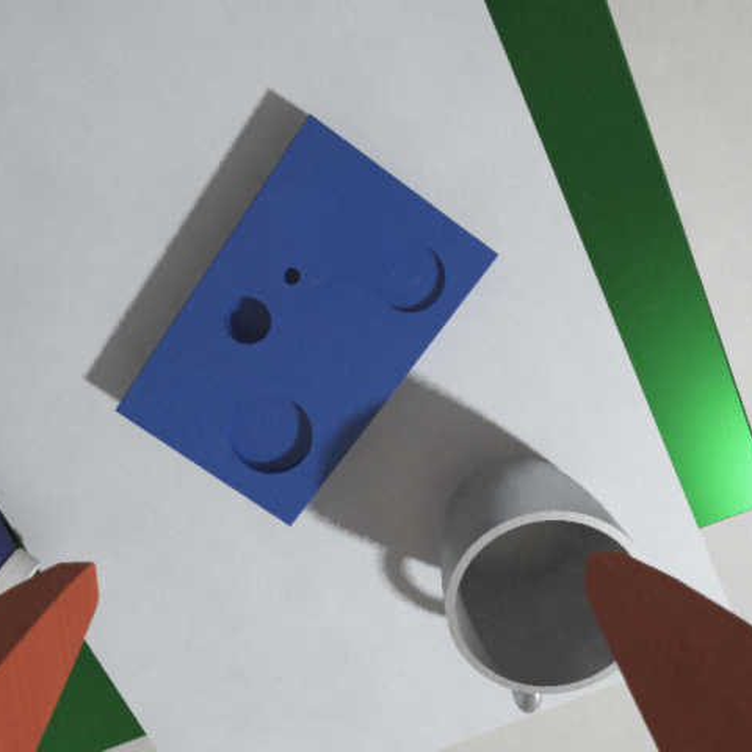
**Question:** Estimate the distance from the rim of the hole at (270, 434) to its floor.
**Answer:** 0.007 m

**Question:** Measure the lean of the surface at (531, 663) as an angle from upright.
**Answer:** 1 degree

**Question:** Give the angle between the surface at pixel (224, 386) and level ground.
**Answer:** 0 degrees

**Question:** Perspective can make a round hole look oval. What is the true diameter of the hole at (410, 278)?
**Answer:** 0.032 m

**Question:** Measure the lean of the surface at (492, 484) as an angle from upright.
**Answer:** 5 degrees

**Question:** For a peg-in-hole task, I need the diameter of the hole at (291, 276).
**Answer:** 0.008 m

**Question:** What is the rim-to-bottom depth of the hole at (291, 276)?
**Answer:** 0.010 m

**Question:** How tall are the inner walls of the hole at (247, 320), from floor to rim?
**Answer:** 0.016 m

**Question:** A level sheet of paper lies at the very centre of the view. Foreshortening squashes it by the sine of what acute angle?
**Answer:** 75 degrees

